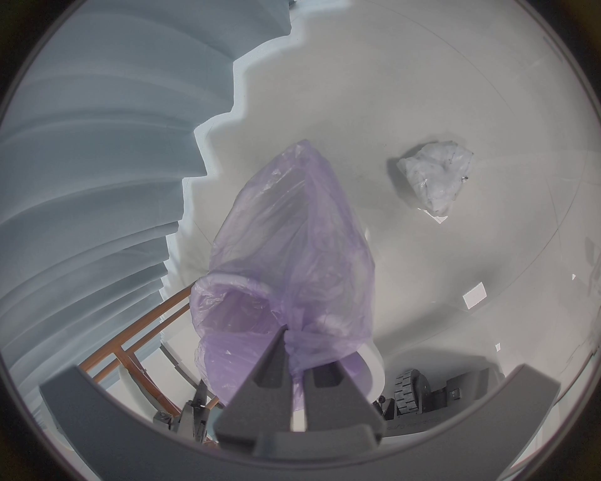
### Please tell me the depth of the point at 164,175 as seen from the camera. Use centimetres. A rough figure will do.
26cm.

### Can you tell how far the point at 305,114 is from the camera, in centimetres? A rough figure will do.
26cm.

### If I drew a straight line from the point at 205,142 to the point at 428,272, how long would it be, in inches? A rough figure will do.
25in.

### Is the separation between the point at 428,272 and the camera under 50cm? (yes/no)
Yes.

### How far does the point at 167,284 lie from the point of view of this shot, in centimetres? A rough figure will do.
74cm.

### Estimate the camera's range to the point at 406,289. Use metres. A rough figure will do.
0.30m.

